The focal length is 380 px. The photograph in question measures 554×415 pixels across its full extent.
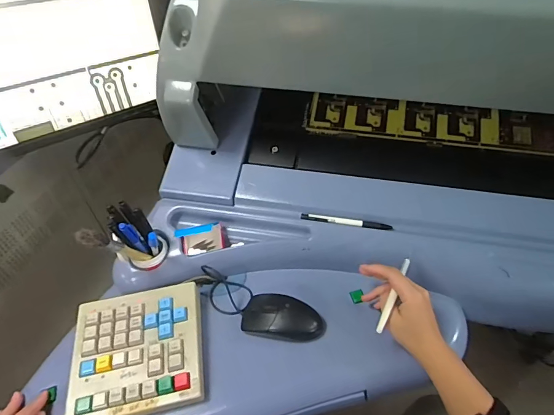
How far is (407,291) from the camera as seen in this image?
18.39 inches

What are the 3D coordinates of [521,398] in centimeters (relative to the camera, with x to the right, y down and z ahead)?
(86.8, 68.1, 129.3)

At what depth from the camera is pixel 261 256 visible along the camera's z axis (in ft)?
1.959

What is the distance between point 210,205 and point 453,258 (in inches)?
14.82

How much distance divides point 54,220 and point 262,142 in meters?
0.636

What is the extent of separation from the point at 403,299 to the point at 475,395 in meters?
0.139

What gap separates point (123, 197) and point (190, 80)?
805mm

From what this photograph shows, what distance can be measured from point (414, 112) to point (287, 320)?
0.391m

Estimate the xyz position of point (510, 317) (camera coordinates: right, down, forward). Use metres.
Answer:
(0.355, 0.168, 0.556)

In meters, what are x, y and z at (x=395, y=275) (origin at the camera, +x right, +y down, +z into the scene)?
(0.152, 0.087, 0.479)

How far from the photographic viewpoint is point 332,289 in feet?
1.883

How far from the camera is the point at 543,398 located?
1.233m

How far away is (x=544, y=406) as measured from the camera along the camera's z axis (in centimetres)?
123.7

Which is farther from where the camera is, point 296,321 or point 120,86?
point 120,86

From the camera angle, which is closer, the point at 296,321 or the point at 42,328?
the point at 296,321

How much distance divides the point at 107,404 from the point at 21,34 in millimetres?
501

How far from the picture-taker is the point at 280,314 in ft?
1.715

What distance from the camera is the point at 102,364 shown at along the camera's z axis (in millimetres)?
501

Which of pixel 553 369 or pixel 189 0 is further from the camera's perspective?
pixel 553 369

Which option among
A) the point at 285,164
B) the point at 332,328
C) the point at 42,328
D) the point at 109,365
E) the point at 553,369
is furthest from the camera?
the point at 553,369

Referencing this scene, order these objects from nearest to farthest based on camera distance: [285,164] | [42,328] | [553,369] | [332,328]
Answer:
[332,328] < [285,164] < [42,328] < [553,369]

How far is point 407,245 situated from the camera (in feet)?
1.791

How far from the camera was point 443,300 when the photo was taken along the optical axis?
55.6 centimetres
